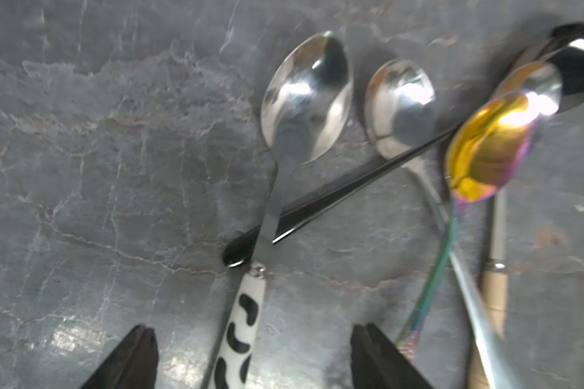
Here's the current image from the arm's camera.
The black-spotted white handle sideways from the fingers: how far, in centimeters?

0.4 cm left

In the wrist camera's image, what's the vertical gap between the black-spotted white handle and the gripper's pointing direction, in centimeters?

3.5 cm down

Tell me whether the silver spoon at x=306, y=102 sits left of the fingers. (yes/no)

no

As viewed from the wrist camera, by how much is the silver spoon at x=306, y=102 above or below the gripper's line, in centimeters?

4.1 cm up

Along the line the hand is pointing, how far ahead of the fingertips does the black-spotted white handle lie, in centimeters?

roughly 2.4 cm

How far must the end effector move forward until its tips are level with the silver spoon at x=306, y=102, in centimeters?

roughly 7.6 cm

